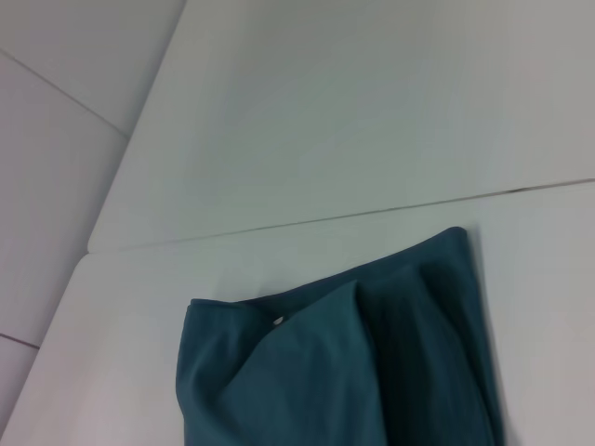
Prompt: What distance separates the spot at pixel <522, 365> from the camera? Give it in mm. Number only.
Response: 372

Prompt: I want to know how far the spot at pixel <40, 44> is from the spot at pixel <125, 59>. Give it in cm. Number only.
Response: 15.3

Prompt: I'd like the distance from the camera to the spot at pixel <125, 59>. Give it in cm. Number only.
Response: 103.3

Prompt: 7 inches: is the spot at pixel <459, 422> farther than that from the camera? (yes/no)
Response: Yes.

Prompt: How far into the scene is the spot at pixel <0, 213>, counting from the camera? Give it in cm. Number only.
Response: 84.8

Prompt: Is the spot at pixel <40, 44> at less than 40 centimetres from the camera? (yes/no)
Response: No.

